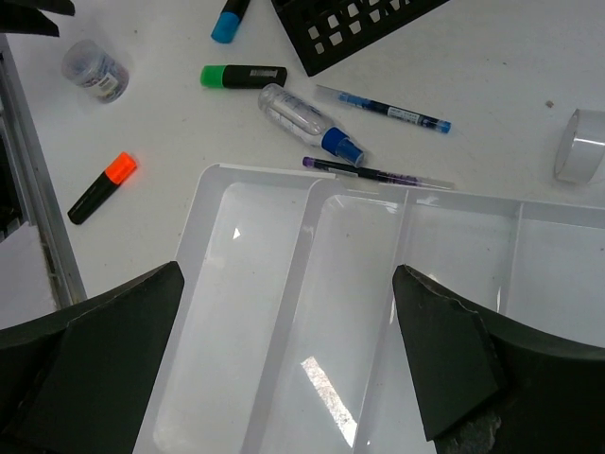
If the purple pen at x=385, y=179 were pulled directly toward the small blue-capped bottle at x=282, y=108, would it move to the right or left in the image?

left

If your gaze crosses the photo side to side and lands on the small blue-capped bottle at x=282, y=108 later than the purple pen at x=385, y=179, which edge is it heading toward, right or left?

left

